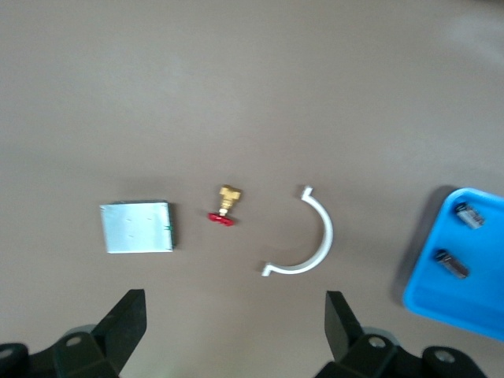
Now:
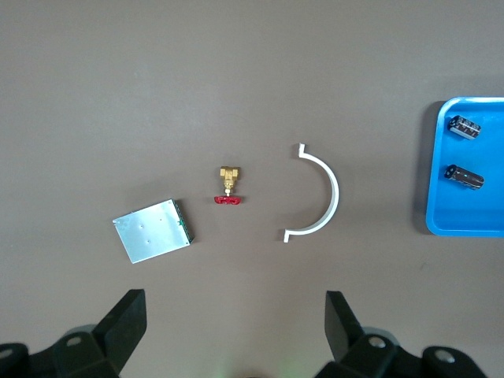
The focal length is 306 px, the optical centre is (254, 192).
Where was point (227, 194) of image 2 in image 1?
[223, 213]
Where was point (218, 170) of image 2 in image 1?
[220, 187]
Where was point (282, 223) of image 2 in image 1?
[266, 255]
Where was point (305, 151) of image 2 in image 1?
[310, 194]
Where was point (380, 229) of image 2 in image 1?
[359, 289]
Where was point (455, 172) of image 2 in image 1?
[446, 256]
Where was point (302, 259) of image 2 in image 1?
[275, 295]
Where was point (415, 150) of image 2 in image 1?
[414, 224]
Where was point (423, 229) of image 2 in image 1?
[398, 300]
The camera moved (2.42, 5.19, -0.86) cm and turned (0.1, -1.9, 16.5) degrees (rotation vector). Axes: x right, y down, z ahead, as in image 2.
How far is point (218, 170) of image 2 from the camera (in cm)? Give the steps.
In image 1: (220, 187)
Lens distortion: small
Corrected for the turn = (220, 187) rotated by (-0.1, 1.9, -16.5) degrees = (230, 196)
Shift in y = 196 − 170 = 26 px
Pixels from centre = 196 − 192 = 4 px
Depth = (focal length × move down − pixels from centre × move ahead) / shift = (306 × 5.19 − 4 × (-0.86)) / 26 = (1588.14 − (-3.44)) / 26 = 1591.58 / 26 = 61.2 cm
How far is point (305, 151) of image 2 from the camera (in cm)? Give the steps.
In image 1: (310, 194)
Lens distortion: small
Corrected for the turn = (310, 194) rotated by (-0.1, 1.9, -16.5) degrees = (319, 177)
Shift in y = 177 − 151 = 26 px
Pixels from centre = 177 − 192 = -15 px
Depth = (focal length × move down − pixels from centre × move ahead) / shift = (306 × 5.19 − (-15) × (-0.86)) / 26 = (1588.14 − 12.9) / 26 = 1575.24 / 26 = 60.6 cm
